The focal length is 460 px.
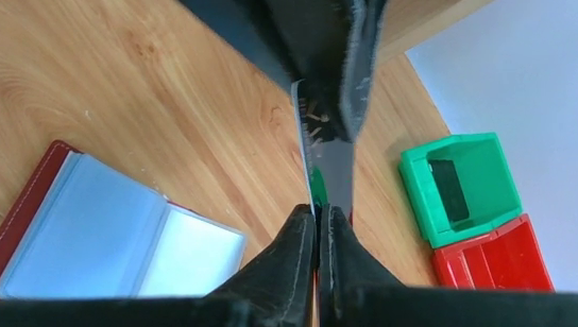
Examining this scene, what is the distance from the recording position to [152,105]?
0.358 m

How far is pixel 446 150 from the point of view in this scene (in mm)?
596

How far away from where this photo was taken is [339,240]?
10.8 cm

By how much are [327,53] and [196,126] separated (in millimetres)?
280

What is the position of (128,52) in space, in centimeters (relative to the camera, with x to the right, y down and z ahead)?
(-12.4, -8.6, 35.9)

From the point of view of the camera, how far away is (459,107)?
72.5 cm

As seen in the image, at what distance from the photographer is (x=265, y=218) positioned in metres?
0.397

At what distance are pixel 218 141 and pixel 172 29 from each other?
0.346ft

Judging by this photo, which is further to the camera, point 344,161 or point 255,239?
point 255,239

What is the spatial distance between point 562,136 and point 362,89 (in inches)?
25.37

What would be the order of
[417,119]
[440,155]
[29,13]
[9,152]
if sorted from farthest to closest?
[417,119] → [440,155] → [29,13] → [9,152]

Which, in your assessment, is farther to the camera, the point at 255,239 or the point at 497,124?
the point at 497,124

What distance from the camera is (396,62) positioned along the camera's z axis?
0.667 metres

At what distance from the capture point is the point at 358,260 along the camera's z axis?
0.314ft

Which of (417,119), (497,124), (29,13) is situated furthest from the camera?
(497,124)

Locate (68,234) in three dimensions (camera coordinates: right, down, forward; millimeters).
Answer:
(-130, 42, 277)

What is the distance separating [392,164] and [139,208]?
13.66 inches

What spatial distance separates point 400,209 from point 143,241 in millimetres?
332

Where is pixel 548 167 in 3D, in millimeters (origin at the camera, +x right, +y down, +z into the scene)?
(410, 6, 693)

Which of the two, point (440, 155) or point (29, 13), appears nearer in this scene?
point (29, 13)

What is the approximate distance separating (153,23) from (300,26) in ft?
1.022

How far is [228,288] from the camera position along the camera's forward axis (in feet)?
0.277

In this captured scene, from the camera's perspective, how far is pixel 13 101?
290 mm
